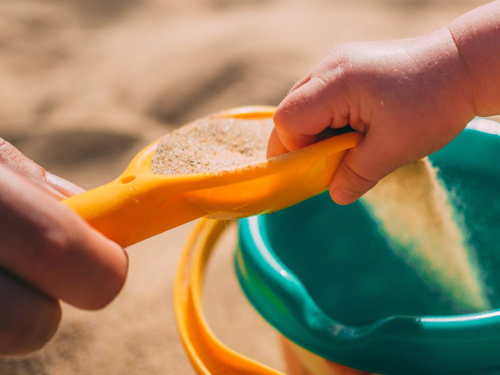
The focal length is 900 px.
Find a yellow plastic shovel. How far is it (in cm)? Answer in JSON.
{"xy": [208, 191], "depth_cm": 33.0}
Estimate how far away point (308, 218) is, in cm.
43.5
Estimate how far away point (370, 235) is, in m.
0.428
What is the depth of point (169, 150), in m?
0.356
